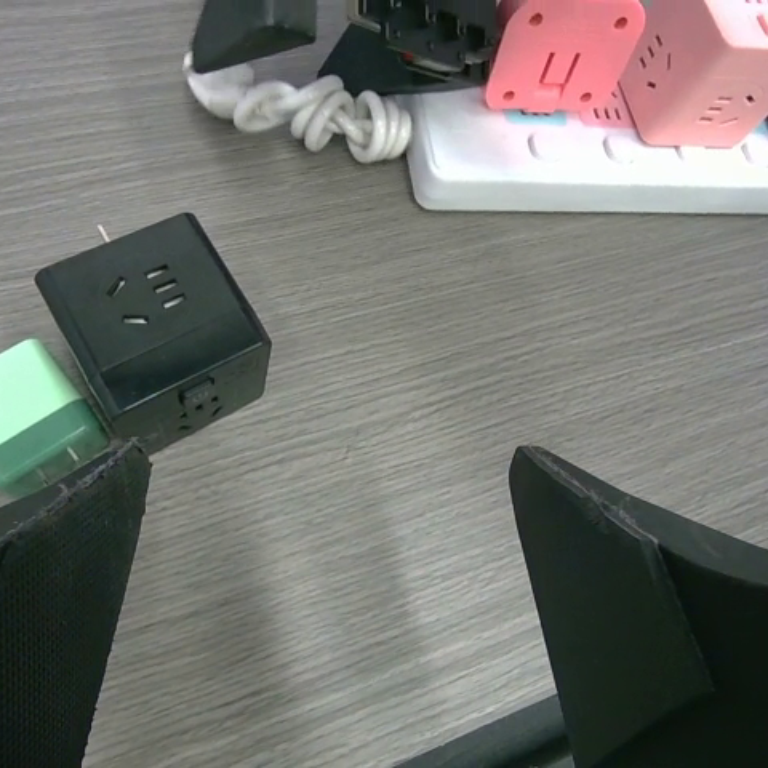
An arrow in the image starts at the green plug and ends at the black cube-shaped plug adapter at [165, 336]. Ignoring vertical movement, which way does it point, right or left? right
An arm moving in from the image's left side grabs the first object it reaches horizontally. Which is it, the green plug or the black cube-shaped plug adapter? the green plug
